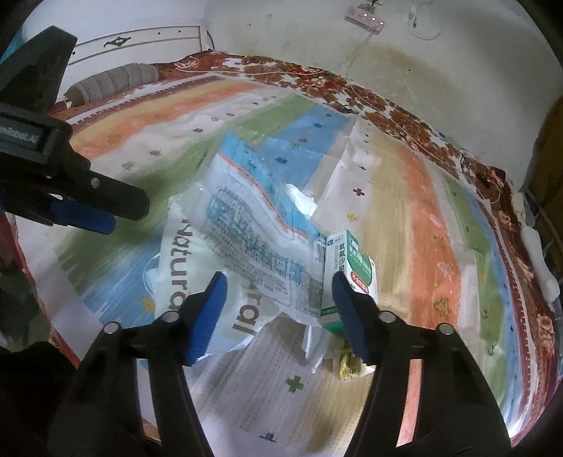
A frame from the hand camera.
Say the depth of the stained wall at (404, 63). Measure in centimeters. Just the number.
67.8
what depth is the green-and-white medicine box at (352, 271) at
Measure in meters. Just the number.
0.184
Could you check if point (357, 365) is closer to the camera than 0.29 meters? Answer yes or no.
yes
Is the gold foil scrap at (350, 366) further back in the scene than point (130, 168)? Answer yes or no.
no
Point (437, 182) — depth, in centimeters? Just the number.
52.5
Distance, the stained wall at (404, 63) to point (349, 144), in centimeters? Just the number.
73.0
